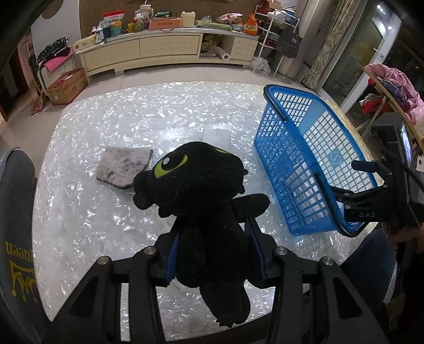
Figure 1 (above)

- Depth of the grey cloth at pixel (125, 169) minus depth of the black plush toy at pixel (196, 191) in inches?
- 6.5 inches
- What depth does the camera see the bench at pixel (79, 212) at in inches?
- 8.1 inches
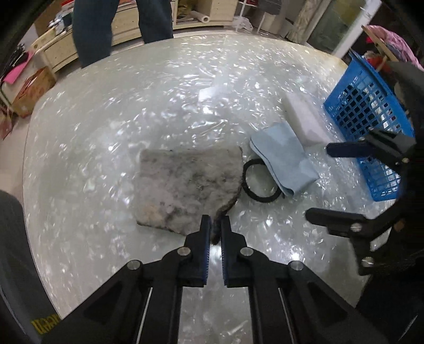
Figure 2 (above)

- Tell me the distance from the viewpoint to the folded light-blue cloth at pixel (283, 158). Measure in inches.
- 6.2 inches
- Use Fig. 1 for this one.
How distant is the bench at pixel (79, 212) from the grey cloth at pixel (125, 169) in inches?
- 4.6 inches
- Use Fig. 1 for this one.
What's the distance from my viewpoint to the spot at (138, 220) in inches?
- 8.9 inches
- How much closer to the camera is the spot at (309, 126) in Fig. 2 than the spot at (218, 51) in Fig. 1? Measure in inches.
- 45.0 inches
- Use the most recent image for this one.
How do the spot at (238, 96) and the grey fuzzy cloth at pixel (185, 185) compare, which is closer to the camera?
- the grey fuzzy cloth at pixel (185, 185)
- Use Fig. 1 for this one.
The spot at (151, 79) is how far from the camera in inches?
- 43.0 inches
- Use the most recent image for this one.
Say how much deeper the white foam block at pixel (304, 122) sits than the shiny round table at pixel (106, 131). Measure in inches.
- 1.1 inches
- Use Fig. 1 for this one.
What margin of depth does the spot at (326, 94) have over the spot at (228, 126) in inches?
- 47.4 inches
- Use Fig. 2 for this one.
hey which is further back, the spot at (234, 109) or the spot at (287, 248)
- the spot at (234, 109)
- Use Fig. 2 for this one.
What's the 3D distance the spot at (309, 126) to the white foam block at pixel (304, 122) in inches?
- 0.3 inches
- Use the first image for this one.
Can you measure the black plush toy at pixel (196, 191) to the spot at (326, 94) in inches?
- 92.6 inches
